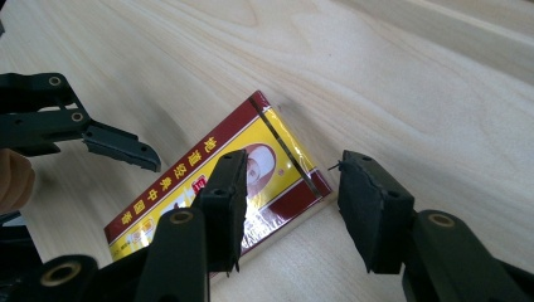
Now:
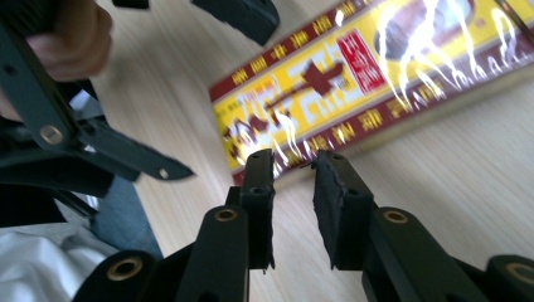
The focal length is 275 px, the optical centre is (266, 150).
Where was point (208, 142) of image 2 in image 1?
hidden
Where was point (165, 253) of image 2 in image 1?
out of view
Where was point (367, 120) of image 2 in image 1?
hidden
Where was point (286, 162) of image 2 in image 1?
hidden
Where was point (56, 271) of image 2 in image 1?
out of view
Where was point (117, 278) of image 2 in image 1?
on the gripper
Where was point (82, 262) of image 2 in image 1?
out of view
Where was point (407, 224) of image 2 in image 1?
on the gripper
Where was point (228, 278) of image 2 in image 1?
on the gripper
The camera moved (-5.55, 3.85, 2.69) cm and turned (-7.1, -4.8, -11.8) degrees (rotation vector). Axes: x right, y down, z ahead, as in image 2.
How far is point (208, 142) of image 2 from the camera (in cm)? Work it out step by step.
In image 1: hidden, so can't triangulate
Depth by eye ≈ 16.4 cm
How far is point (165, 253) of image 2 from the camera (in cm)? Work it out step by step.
In image 1: out of view, so can't triangulate
Depth by eye ≈ 16.3 cm
